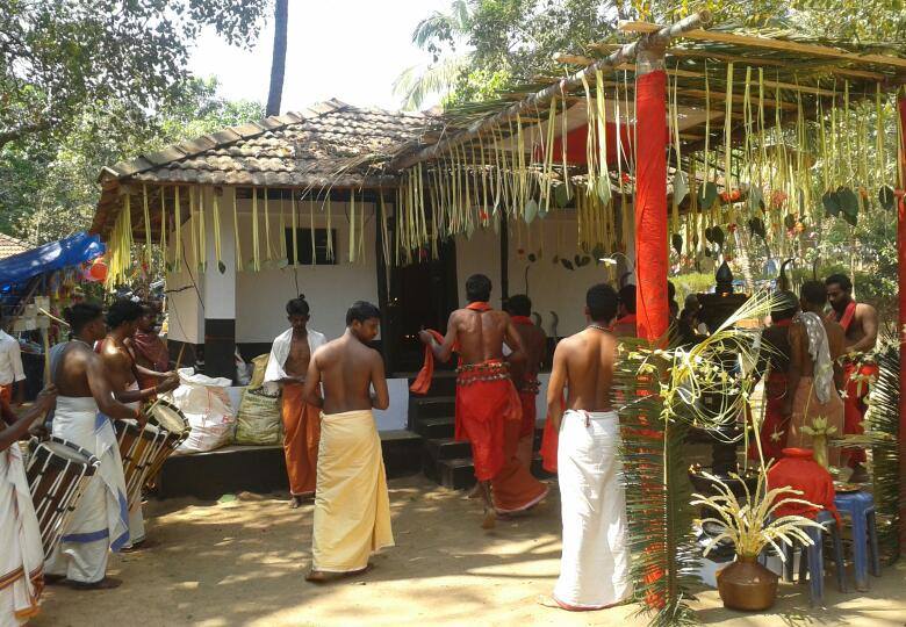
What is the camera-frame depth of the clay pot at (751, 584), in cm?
408.2
